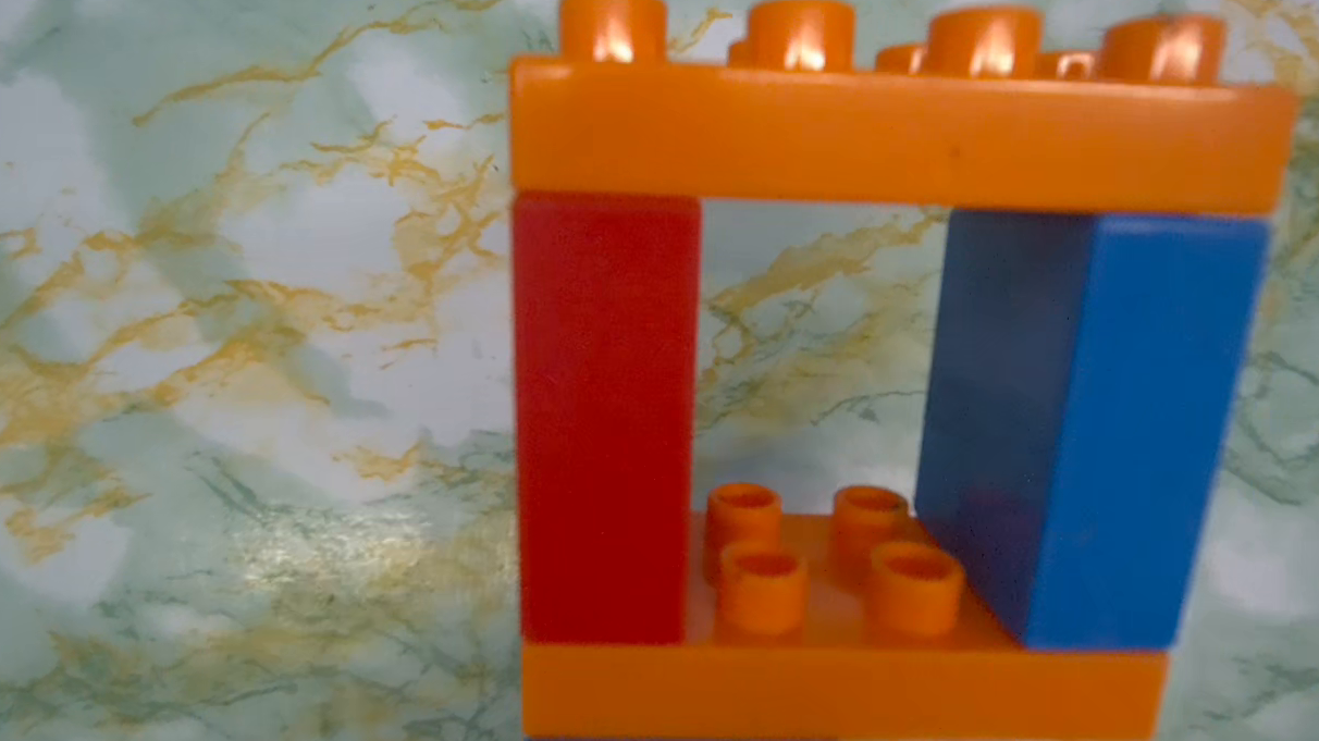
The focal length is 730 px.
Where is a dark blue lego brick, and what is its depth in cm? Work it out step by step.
Location: (1096, 315)
Edge pixels: (1057, 649), (1110, 217)
Span in pixels = √((1110 − 1057)² + (649 − 217)²) = 435 px
Real span ≈ 3.7 cm
Depth = focal length × real span / span in pixels = 730 × 3.7 / 435 = 6.2 cm
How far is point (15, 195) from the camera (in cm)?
13.7
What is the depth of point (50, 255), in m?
0.14
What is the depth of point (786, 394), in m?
0.14
